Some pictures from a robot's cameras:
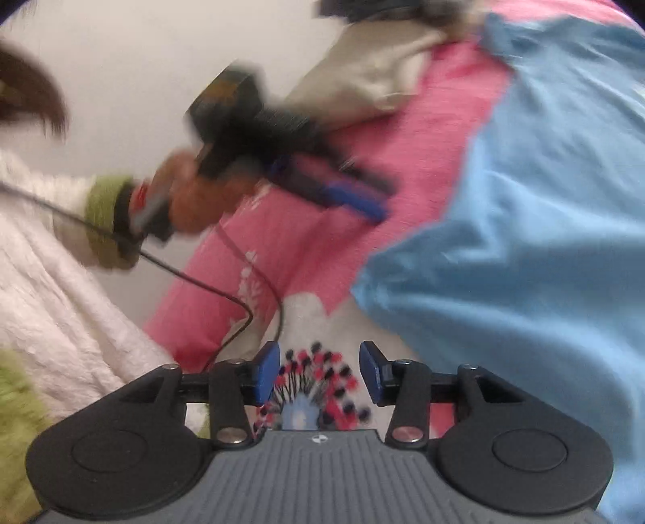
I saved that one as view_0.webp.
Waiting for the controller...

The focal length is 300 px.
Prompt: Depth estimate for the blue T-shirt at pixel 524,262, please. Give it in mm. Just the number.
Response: 159

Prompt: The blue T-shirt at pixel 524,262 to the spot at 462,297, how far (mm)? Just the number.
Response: 48

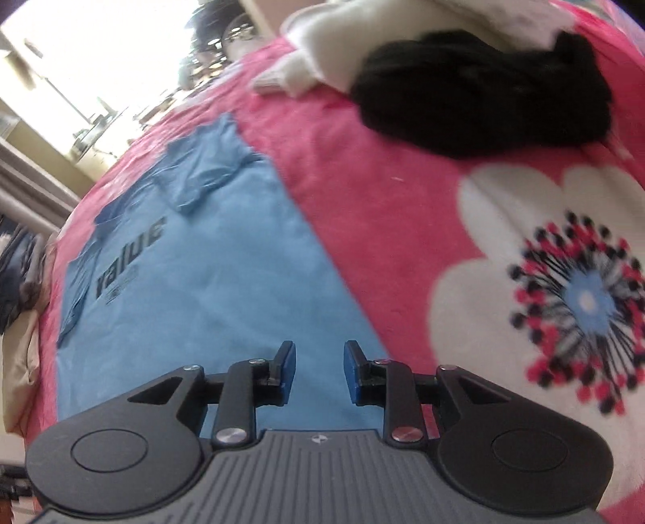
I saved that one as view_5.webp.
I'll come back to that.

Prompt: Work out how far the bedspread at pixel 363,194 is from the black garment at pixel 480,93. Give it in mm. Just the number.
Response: 131

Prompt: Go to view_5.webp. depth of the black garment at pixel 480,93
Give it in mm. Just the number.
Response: 176

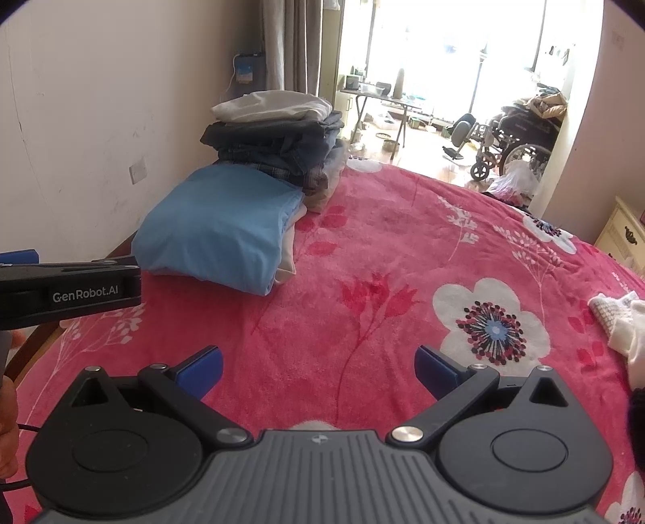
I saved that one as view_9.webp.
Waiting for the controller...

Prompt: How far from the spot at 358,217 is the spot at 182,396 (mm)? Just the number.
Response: 470

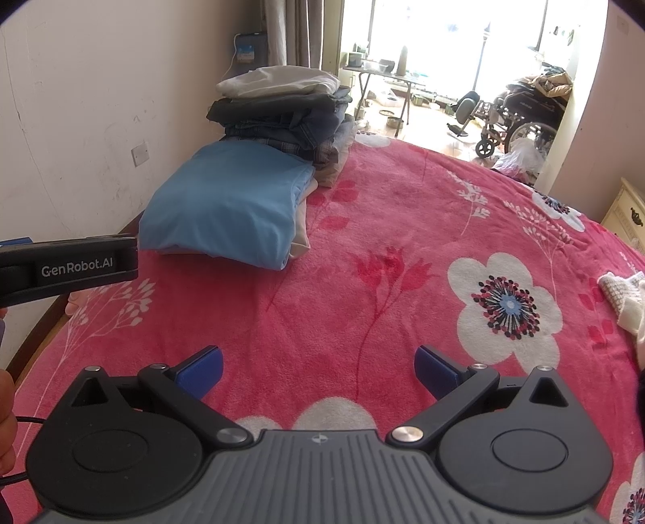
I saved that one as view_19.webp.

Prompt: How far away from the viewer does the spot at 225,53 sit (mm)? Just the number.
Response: 1084

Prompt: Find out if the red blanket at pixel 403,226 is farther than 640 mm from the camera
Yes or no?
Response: no

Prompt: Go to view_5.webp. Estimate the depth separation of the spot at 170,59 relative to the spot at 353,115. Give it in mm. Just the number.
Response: 1428

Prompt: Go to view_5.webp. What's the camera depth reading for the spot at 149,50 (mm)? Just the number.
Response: 1638

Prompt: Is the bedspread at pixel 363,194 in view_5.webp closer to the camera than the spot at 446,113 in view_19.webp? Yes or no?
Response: yes

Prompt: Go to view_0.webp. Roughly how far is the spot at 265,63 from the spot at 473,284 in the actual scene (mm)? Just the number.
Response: 1174

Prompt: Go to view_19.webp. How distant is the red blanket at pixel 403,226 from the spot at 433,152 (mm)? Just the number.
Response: 323

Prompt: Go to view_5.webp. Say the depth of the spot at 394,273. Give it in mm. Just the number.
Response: 200

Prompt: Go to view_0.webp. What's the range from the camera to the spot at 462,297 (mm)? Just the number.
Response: 180

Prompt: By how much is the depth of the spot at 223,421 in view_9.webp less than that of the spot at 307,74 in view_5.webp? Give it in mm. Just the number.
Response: 287

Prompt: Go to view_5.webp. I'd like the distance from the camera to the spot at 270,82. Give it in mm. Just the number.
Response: 395

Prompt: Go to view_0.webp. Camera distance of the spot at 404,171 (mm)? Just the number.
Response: 263

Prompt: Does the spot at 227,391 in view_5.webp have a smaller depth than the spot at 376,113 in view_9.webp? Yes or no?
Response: yes

